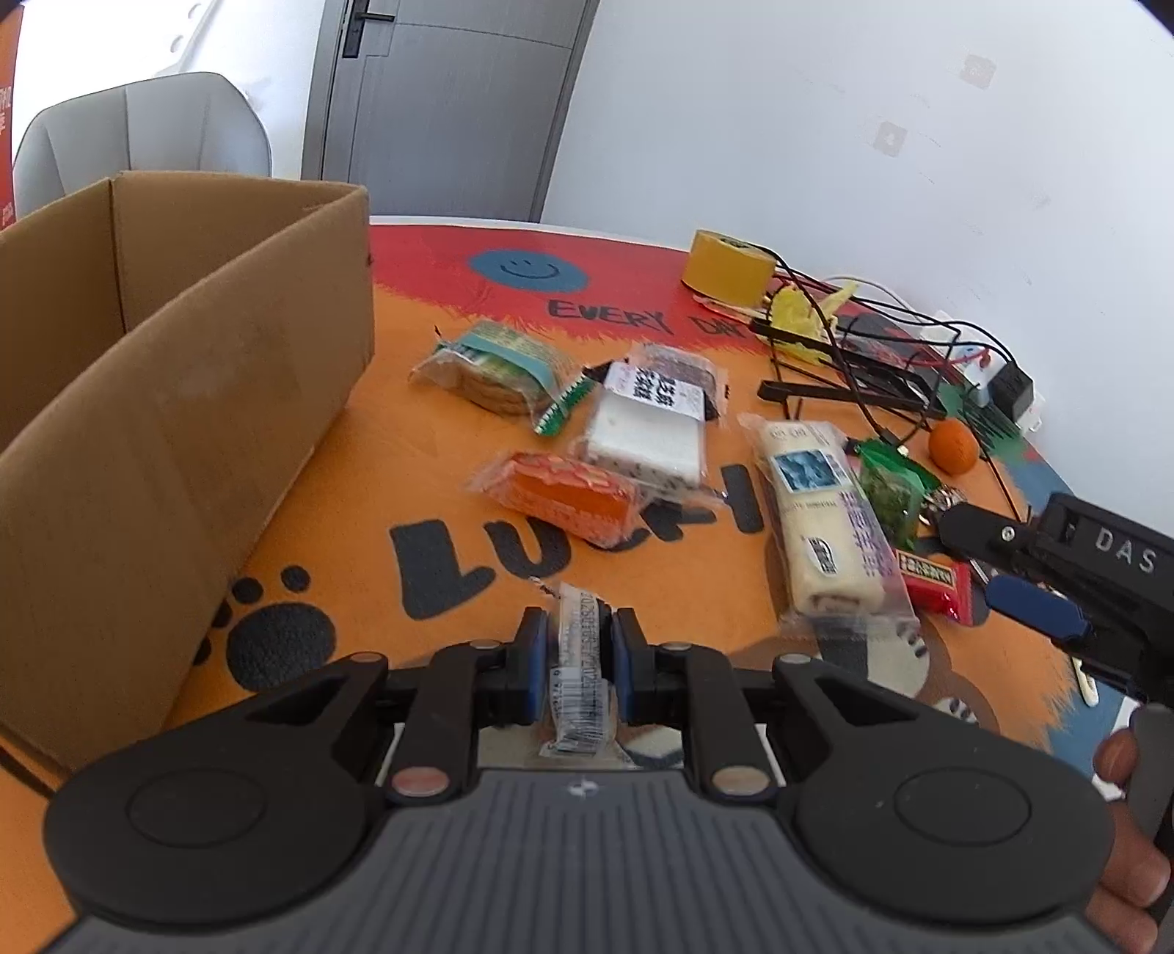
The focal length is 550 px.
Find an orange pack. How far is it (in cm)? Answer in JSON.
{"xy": [565, 496], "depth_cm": 19.3}
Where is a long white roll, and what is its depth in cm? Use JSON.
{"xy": [821, 514], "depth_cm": 21.0}
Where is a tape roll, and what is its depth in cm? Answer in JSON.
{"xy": [726, 267], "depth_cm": 42.0}
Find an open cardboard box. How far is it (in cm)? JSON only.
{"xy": [184, 411], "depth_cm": 9.6}
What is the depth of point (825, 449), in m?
0.24
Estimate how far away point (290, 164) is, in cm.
131.3
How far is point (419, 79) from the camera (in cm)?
128.4
